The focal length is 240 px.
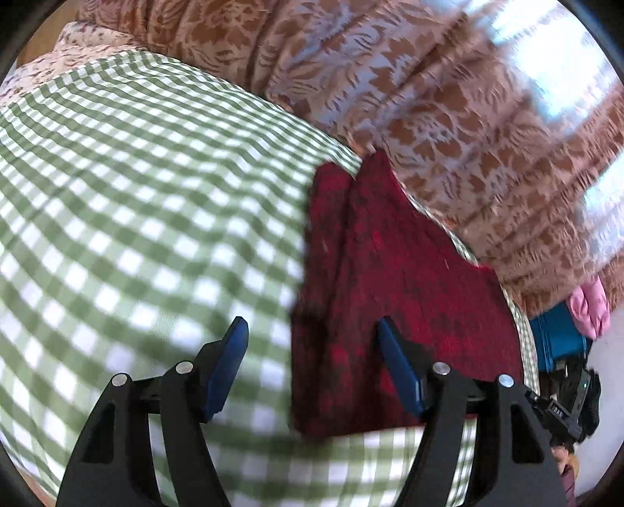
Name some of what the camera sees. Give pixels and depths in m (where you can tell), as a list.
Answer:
- checked cloth [137, 195]: 0.153 m
- folded red garment [398, 273]

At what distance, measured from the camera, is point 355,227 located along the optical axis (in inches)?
7.23

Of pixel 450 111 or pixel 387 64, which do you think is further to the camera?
pixel 450 111

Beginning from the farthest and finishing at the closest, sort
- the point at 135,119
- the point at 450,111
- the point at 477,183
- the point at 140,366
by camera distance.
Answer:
1. the point at 477,183
2. the point at 450,111
3. the point at 135,119
4. the point at 140,366

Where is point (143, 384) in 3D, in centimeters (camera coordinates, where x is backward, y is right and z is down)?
(-6.4, -6.2, 4.6)

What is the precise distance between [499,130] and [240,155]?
1.693ft

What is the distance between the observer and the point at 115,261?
0.397ft

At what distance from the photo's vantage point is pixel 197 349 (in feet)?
0.383

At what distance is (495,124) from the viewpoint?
1.014ft

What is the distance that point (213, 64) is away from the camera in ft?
1.057

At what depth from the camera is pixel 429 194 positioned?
51.9 centimetres

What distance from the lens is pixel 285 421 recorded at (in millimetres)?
123

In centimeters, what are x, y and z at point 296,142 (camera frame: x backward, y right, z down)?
(-31.4, -2.1, -16.8)

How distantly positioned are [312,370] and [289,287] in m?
0.065

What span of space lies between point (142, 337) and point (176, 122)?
243 millimetres

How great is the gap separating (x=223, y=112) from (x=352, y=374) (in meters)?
0.335

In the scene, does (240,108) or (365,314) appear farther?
(240,108)

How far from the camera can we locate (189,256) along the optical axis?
15.1 cm
